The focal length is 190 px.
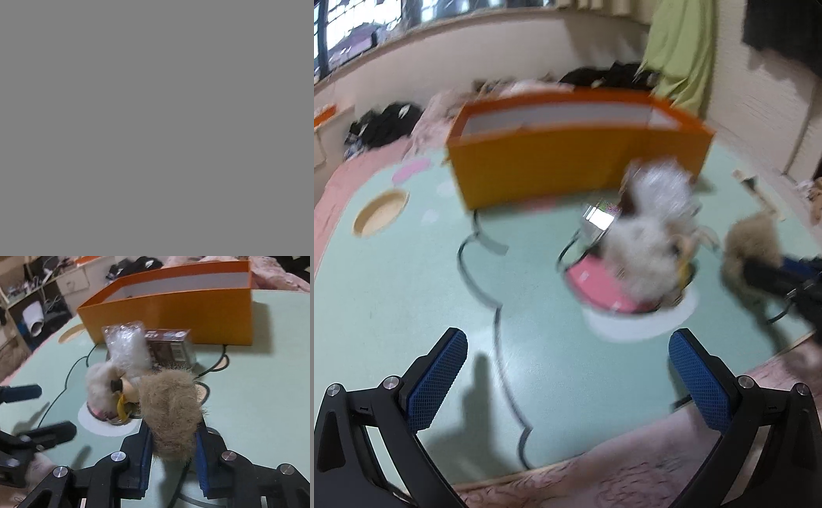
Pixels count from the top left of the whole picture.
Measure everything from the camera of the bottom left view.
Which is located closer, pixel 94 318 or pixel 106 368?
pixel 106 368

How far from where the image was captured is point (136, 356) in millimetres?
199

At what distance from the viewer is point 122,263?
4.413ft

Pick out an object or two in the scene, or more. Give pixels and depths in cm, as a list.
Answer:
- mint-green bench [281, 407]: 15.1 cm
- plastic-wrapped packet [126, 344]: 19.7 cm
- tan fur pompom [171, 411]: 10.7 cm
- orange box [171, 311]: 23.8 cm
- small brown carton [168, 344]: 21.1 cm

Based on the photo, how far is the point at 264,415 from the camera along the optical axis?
0.15 m

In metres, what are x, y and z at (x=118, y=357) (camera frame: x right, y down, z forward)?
(-0.038, -0.025, 0.197)

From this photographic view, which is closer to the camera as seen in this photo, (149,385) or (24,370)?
(149,385)

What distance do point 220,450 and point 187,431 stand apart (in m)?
0.03

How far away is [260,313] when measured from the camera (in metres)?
0.28

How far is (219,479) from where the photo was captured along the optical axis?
69 millimetres

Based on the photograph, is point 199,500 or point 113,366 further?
point 113,366

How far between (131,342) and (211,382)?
0.09 metres

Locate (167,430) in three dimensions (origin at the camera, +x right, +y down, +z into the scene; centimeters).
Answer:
(0.7, 2.7, 10.8)

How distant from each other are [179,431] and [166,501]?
6.4 cm

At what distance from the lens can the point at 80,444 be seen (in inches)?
7.37

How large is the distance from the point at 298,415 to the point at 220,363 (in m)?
0.11

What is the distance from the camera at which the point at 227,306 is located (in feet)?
0.67

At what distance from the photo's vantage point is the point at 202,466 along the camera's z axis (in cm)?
8.1
